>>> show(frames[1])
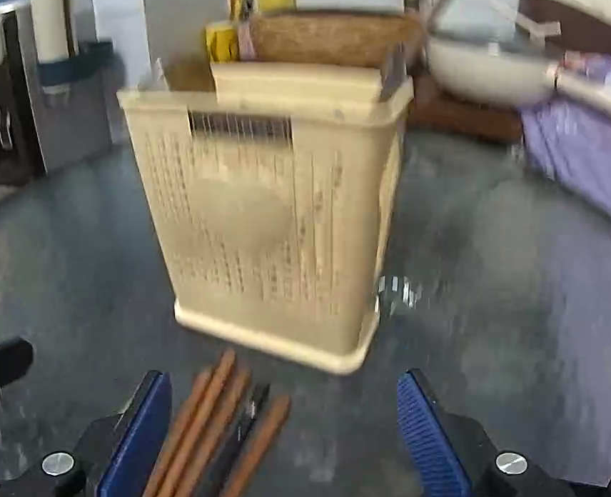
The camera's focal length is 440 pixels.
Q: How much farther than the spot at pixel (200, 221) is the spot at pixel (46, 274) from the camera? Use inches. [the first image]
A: 4.1
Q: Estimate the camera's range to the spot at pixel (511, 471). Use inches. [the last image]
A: 2.8
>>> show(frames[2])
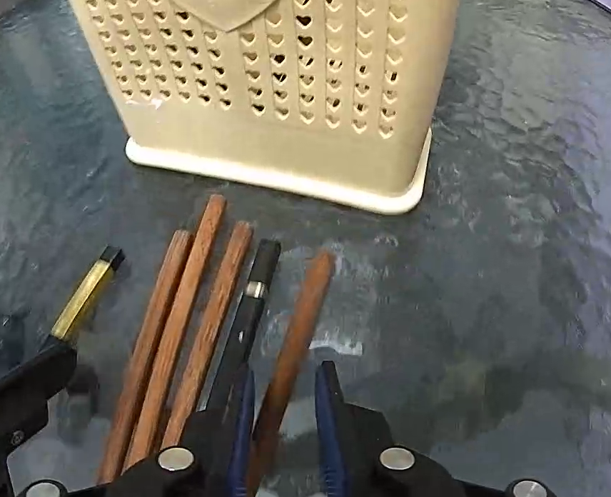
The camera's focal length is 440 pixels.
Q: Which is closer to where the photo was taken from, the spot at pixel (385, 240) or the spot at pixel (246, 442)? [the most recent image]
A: spot at pixel (246, 442)
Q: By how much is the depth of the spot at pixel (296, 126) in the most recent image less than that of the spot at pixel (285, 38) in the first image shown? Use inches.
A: 24.5
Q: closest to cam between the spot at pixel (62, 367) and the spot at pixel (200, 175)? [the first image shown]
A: spot at pixel (200, 175)
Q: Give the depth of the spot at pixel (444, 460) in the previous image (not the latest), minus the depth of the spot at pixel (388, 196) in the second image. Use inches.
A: -3.3
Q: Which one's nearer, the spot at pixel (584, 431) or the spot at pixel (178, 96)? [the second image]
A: spot at pixel (584, 431)
